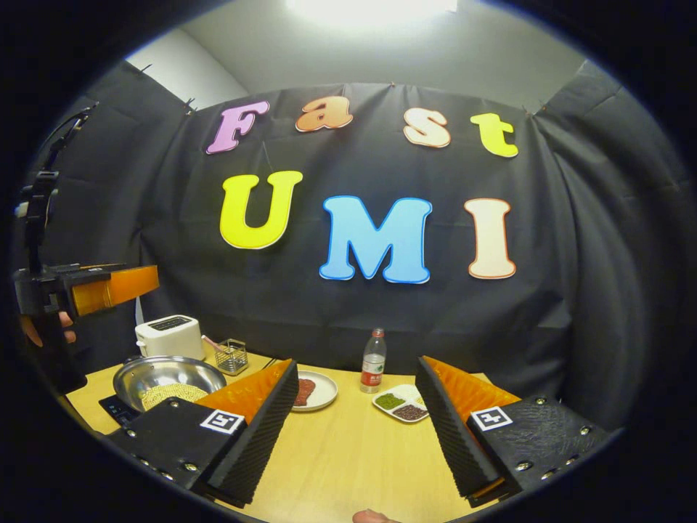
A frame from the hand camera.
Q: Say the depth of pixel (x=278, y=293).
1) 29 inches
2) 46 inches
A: 1)
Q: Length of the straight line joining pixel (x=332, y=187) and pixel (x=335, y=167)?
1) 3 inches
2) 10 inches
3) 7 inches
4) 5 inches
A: 1)
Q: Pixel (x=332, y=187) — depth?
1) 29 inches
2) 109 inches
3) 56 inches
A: 1)
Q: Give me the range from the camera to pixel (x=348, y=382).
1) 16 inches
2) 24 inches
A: 2)
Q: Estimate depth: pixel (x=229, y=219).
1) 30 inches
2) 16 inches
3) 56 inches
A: 1)
